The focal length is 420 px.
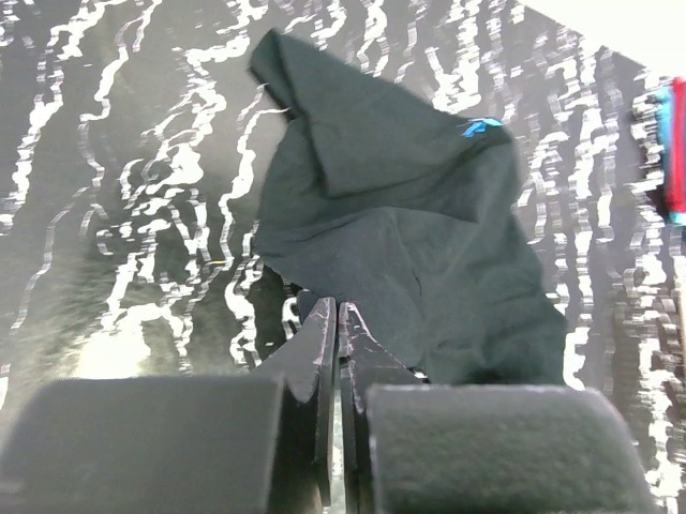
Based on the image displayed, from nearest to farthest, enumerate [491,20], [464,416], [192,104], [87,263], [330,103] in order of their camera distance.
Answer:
[464,416] → [87,263] → [192,104] → [330,103] → [491,20]

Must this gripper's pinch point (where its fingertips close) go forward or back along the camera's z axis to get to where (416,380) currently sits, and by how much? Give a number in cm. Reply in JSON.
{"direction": "back", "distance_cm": 6.4}

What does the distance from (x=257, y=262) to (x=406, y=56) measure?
0.319 m

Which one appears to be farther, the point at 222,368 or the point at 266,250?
the point at 266,250

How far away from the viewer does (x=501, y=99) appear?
544mm

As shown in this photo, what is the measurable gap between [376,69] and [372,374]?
1.559 ft

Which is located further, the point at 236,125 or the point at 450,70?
the point at 450,70

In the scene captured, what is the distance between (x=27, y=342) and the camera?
32.1 centimetres

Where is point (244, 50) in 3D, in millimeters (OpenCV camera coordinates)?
(-105, -222, 439)

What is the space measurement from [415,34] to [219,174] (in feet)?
1.031

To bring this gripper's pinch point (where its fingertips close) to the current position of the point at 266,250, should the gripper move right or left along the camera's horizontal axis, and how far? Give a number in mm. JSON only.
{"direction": "left", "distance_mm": 70}

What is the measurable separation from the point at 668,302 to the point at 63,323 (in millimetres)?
702

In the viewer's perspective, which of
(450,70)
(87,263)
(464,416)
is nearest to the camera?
(464,416)

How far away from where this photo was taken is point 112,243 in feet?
1.168

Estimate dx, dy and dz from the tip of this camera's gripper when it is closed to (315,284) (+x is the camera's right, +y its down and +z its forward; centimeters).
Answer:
(-2.2, 0.0, 20.3)

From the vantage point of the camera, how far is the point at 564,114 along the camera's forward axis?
577mm

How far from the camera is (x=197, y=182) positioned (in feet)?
1.285

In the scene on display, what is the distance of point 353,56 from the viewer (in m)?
0.482

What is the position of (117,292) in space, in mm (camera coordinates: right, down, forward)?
(-191, 27, 349)

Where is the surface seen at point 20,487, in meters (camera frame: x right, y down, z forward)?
(-0.023, 0.016, 0.030)

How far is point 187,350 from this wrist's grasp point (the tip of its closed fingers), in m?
0.253

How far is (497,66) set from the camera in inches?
21.88

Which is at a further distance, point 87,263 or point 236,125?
point 236,125

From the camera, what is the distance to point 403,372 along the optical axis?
88mm

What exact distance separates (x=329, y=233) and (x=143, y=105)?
0.215 metres

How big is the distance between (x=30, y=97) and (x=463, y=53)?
48.3 centimetres

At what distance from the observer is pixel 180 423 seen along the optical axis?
0.032 m
